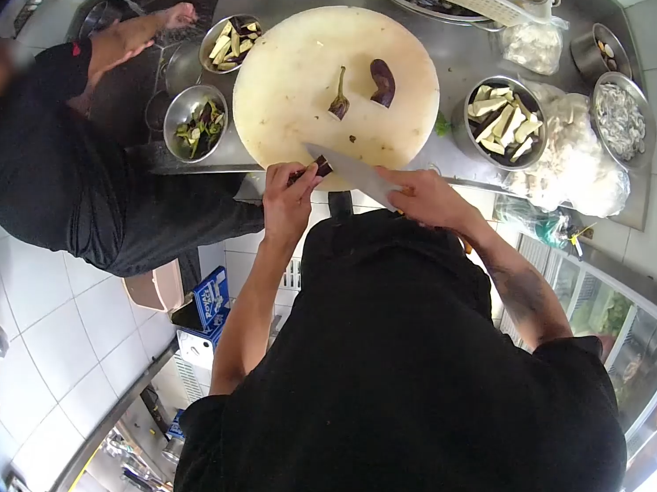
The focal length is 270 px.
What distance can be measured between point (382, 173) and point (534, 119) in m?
0.315

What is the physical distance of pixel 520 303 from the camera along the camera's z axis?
0.293 m

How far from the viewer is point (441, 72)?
45.2 centimetres

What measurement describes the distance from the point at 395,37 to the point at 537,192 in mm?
423

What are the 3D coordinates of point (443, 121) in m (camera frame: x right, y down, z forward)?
(0.232, -0.258, 0.483)

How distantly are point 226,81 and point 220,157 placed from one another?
0.190 m

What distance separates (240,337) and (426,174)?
1.145 feet

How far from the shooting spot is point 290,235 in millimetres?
385

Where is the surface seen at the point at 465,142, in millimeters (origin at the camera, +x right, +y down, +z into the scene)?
(281, -218, 486)

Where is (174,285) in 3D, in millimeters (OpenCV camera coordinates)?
(-632, 159, 982)

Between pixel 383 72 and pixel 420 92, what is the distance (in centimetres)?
7.0

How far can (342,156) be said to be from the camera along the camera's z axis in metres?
0.436

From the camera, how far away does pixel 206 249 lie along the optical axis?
1.262 metres

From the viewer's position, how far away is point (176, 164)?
0.577 m

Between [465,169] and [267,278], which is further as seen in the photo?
[465,169]

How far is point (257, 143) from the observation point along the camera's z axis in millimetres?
440

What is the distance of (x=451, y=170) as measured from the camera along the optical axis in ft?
1.672

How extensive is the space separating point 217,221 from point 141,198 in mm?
334

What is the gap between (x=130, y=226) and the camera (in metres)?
0.526
